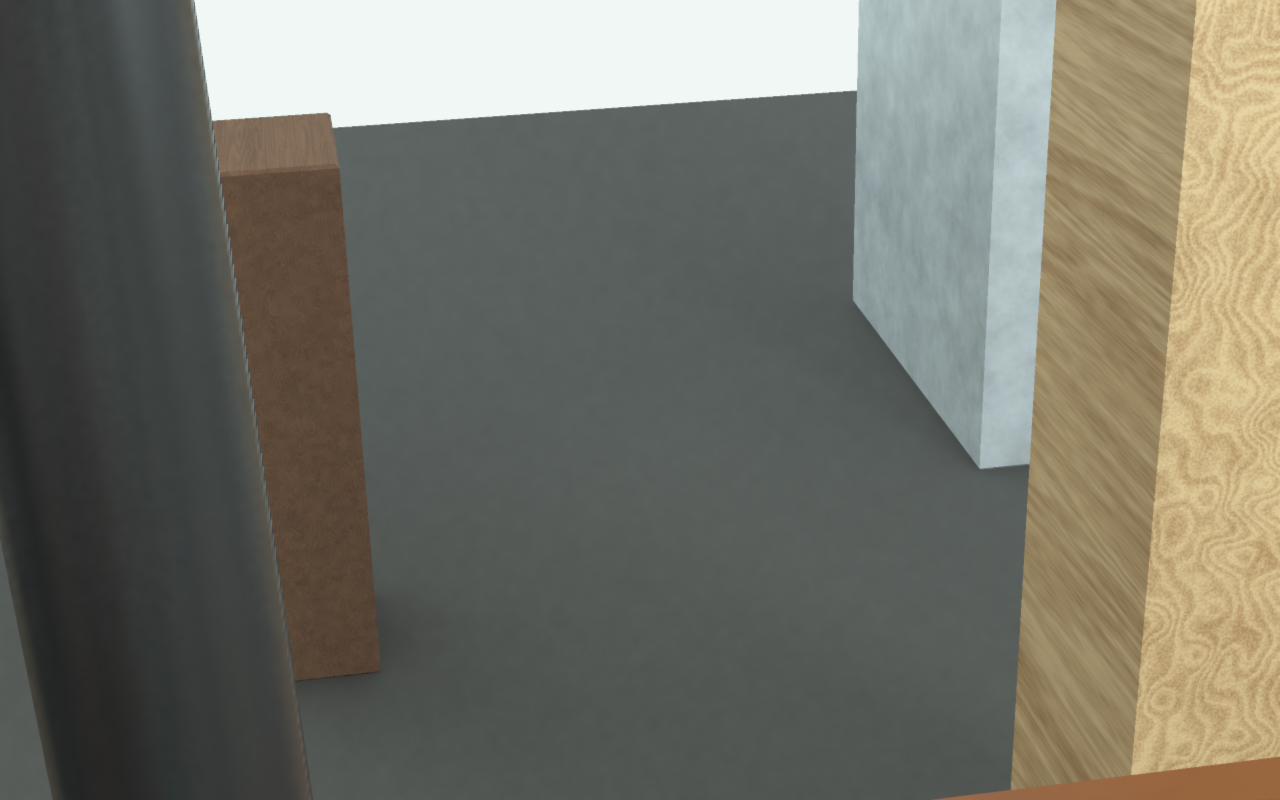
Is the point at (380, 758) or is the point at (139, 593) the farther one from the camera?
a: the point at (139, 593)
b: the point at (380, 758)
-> b
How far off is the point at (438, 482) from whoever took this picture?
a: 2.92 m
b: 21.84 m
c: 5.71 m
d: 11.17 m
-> a
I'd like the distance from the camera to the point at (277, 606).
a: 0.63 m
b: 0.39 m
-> b
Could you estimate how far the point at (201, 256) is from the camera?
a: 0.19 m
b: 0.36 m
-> b
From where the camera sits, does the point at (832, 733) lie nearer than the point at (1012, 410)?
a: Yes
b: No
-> a
